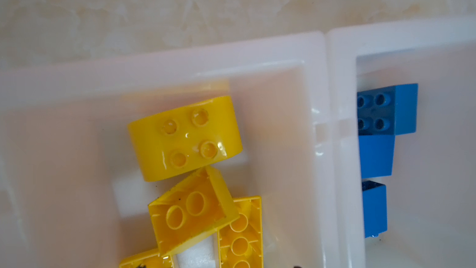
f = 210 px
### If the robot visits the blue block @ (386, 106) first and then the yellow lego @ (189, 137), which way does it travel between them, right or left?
Left

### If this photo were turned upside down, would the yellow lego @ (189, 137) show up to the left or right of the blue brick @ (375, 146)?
Right

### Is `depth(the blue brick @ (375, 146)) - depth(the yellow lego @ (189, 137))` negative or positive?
Positive

